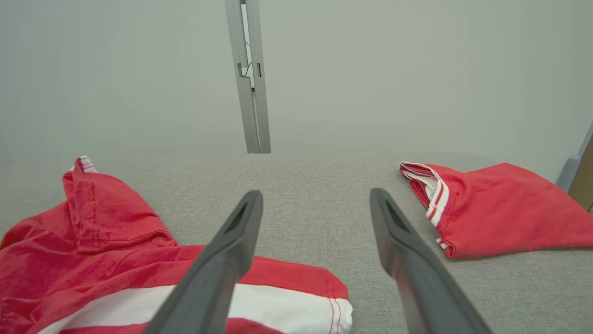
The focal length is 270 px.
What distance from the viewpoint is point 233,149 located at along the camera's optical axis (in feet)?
2.78

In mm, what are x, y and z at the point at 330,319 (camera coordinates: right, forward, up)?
(25, 191, -111)

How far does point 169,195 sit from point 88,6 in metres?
0.66

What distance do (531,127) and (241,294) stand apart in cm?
91.8

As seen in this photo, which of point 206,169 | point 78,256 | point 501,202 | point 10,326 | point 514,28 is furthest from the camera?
point 514,28

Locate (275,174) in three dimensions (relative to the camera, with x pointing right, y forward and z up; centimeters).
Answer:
(-3.2, 42.4, -1.2)

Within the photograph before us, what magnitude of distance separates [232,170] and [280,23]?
443 millimetres

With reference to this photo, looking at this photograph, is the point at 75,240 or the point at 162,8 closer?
the point at 75,240

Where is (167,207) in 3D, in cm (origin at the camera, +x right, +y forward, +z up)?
(-16.7, 35.0, -5.3)

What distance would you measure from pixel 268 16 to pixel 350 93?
0.28 meters

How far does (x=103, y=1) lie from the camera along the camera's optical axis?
687 mm

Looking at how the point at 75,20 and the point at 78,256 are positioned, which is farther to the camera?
the point at 75,20

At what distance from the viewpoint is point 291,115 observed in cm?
78.4

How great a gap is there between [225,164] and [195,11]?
459 mm

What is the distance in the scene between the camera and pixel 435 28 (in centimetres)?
65.6

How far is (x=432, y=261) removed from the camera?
0.07 metres

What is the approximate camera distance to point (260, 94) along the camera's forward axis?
2.510 ft

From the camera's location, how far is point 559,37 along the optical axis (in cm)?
63.6

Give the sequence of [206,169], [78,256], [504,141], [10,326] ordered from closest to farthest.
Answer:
[10,326], [78,256], [206,169], [504,141]

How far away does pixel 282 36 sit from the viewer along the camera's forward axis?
27.40 inches

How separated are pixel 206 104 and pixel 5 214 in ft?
1.69

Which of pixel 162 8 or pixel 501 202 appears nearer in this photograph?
pixel 501 202

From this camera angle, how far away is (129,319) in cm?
19.8
